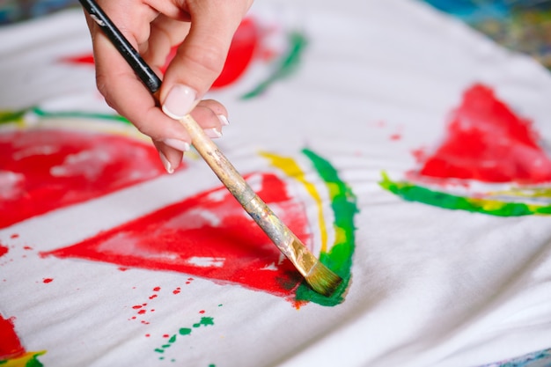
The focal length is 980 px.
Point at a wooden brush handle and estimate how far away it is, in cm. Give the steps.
Location: (250, 199)
Edges: (181, 120), (310, 269)
Size in pixels = √((310 − 181)² + (269 − 120)²) = 197 px
True size ≈ 9.0 cm
Distance from the camera = focal length × true size / size in pixels = 980 × 9.0 / 197 = 44.8 cm
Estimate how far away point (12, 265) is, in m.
0.479
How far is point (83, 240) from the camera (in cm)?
50.1
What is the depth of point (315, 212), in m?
0.515
